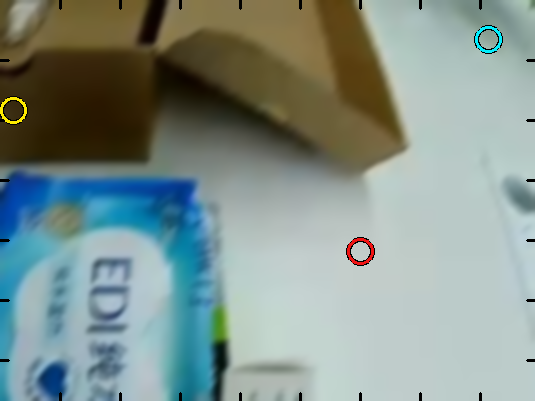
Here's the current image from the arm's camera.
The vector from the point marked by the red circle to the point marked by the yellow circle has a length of 22 cm.
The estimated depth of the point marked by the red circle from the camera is 27 cm.
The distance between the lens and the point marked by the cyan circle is 55 cm.
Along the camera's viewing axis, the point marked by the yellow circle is 21 cm out.
